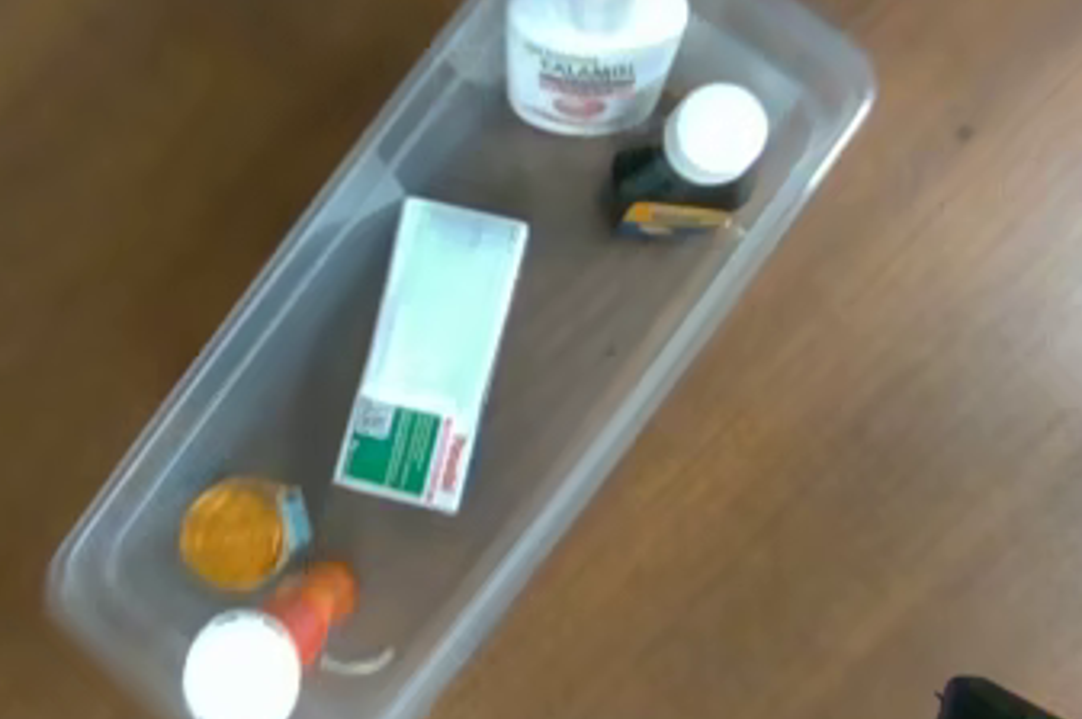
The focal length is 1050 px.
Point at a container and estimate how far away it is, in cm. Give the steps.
Location: (618, 309)
Endpoints: (298, 226), (615, 461)
Size in pixels = √((615 - 298)² + (461 - 226)²) = 395 px
Actual size ≈ 16.6 cm
Depth = focal length × actual size / size in pixels = 1050 × 16.6 / 395 = 44.1 cm
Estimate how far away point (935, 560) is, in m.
0.431
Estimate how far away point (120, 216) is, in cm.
46.7
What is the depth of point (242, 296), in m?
0.461
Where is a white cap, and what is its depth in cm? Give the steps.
Location: (720, 126)
Endpoints: (679, 171), (753, 96)
Size in pixels = √((753 - 679)² + (171 - 96)²) = 105 px
Actual size ≈ 3.3 cm
Depth = focal length × actual size / size in pixels = 1050 × 3.3 / 105 = 33.0 cm
